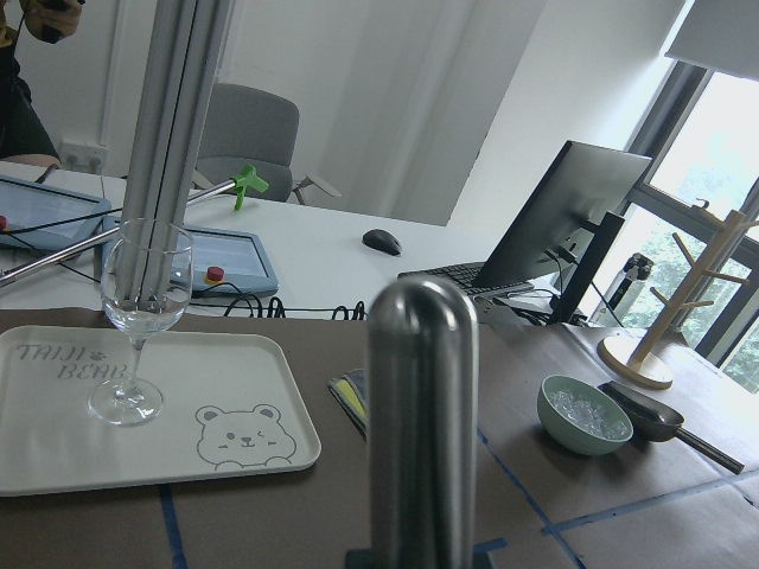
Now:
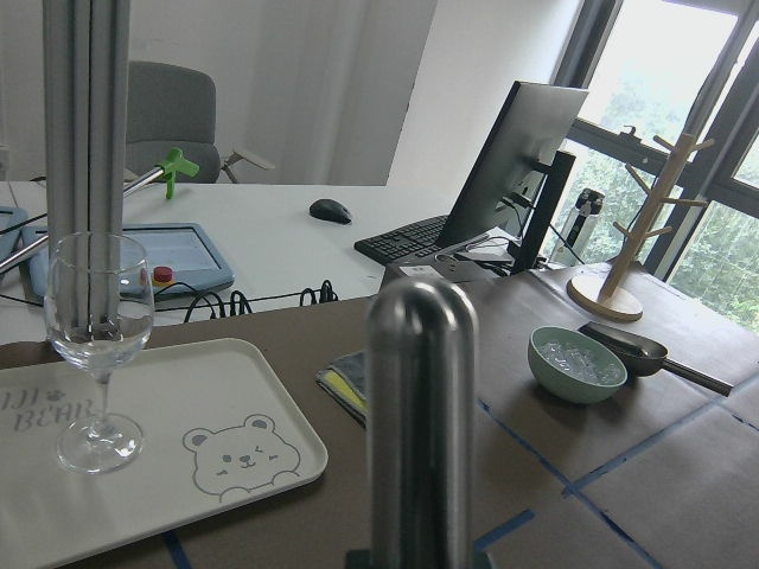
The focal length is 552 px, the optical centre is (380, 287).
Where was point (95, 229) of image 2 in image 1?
[160, 218]
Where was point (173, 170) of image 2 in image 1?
[245, 184]
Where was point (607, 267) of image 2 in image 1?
[644, 333]
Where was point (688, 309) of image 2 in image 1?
[723, 388]
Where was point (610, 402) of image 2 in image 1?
[613, 459]
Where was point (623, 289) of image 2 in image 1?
[656, 357]
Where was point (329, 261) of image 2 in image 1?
[370, 286]
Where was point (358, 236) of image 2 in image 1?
[404, 268]
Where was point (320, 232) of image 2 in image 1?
[368, 260]
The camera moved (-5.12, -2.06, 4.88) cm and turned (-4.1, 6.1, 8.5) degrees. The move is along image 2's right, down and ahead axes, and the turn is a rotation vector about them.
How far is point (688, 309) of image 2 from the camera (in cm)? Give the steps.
In image 1: (723, 388)
Lens distortion: small
Corrected for the turn = (723, 388) rotated by (4.1, -6.1, -8.5) degrees = (652, 299)
Shift in x = 652 - 688 = -36 px
Pixels from centre = 652 - 380 = 272 px
Depth = (focal length * move right - pixels from centre * move ahead) / shift = (552 * (-5.12) - 272 * 4.88) / (-36) = (-2826.24 - 1327.36) / (-36) = -4153.6 / (-36) = 115.4 cm
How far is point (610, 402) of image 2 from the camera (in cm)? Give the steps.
In image 1: (613, 459)
Lens distortion: small
Corrected for the turn = (613, 459) rotated by (4.1, -6.1, -8.5) degrees = (562, 381)
Shift in x = 562 - 610 = -48 px
Pixels from centre = 562 - 380 = 182 px
Depth = (focal length * move right - pixels from centre * move ahead) / shift = (552 * (-5.12) - 182 * 4.88) / (-48) = (-2826.24 - 888.16) / (-48) = -3714.4 / (-48) = 77.4 cm
